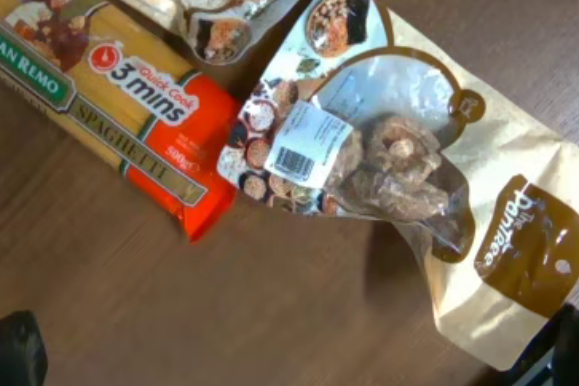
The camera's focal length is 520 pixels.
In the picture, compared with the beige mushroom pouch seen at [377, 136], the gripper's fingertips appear lower.
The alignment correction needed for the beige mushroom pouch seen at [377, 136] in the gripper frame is 4.7 cm to the right and 5.6 cm down.
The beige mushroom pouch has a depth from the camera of 32.4 cm.
